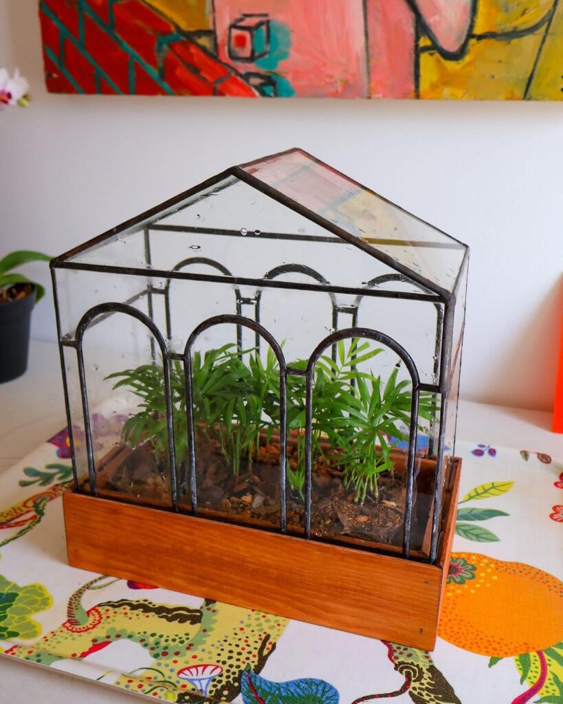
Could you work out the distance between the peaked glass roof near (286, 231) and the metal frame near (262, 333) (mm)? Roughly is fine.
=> Around 75 millimetres.
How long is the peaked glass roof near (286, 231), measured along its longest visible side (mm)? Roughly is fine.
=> Around 293 millimetres.
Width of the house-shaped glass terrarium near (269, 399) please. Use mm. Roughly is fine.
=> Around 296 millimetres.
